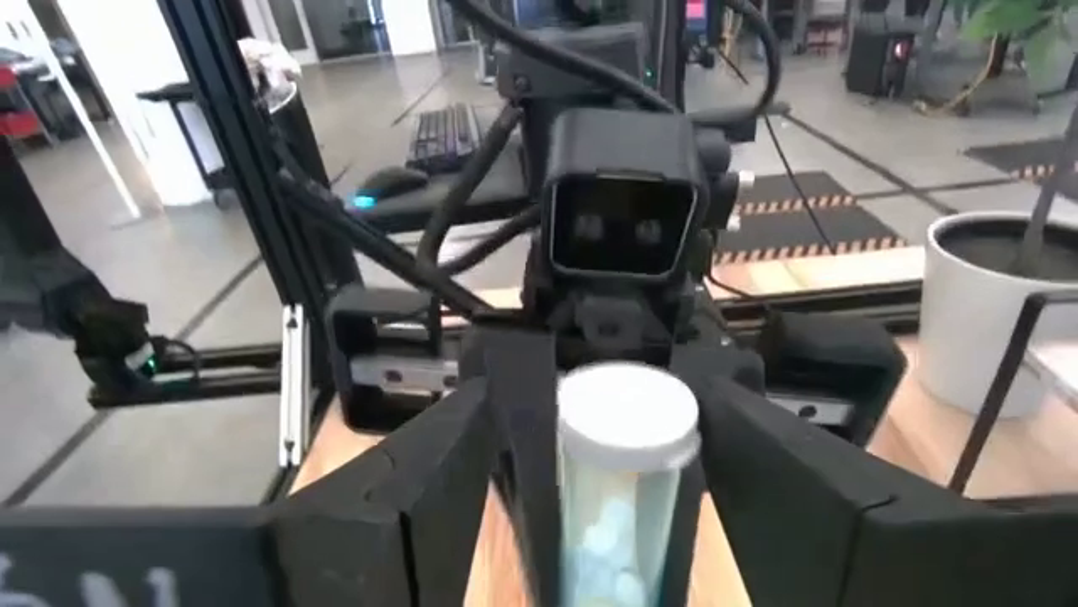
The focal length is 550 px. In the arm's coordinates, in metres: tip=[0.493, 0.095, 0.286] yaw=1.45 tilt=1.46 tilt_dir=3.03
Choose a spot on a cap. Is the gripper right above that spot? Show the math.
Cap: at (627, 405)
Going straight down, the gripper lands at: (599, 399)
Gap right in the picture ≈ 0.006 m
Gap up in the picture ≈ -0.006 m
Picture right, in the arm's axes = (cos(yaw), sin(yaw)) = (cos(1.45), sin(1.45)) = (0.121, 0.993)
Picture up, in the arm's axes = (-sin(yaw), cos(yaw)) = (-0.993, 0.121)
Move = gap right · picture right + gap up · picture up = 0.006 · (0.121, 0.993) + (-0.006) · (-0.993, 0.121) = (0.007, 0.005) m
Target = tip + move = (0.493, 0.095) + (0.007, 0.005) = (0.500, 0.100) m
Length of the move = √(0.007² + 0.005²) = 0.009 m
Lined up (within 0.02 m)? 0.009 < 0.02, so yes
